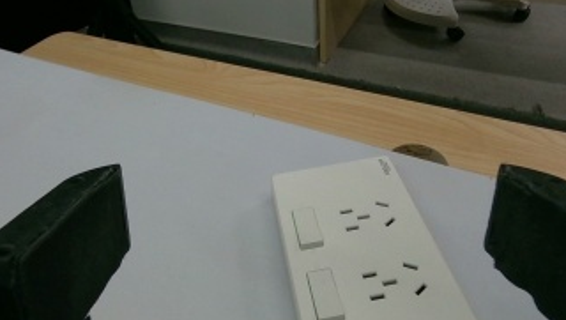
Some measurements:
The camera sees the surface at x=175, y=22 at a depth of 1.75 m.
The surface at x=513, y=57 and the surface at x=175, y=22 are 1.44 m apart.
The distance from the camera to the surface at x=451, y=41 is 1.64 m.
